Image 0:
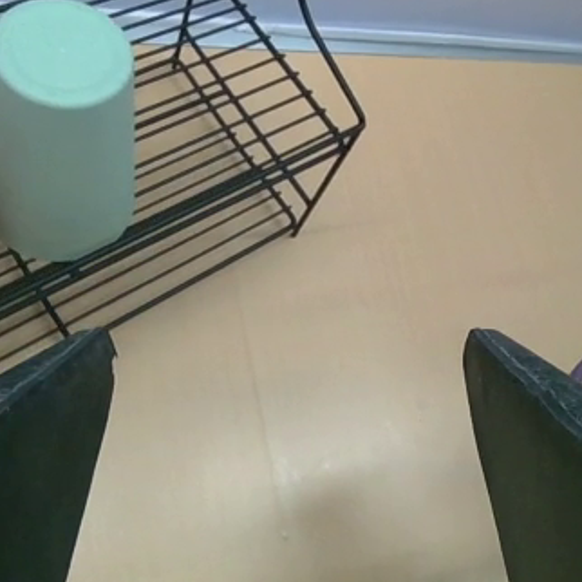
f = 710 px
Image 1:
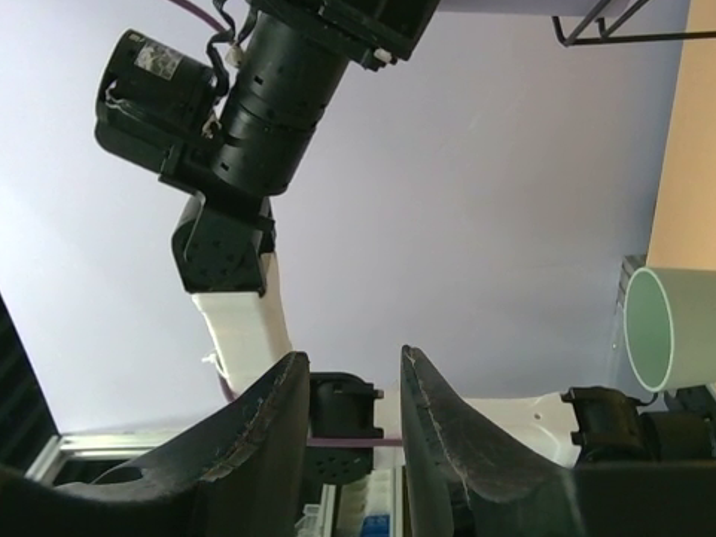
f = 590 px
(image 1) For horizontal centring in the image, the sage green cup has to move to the left.
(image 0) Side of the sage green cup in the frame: left.
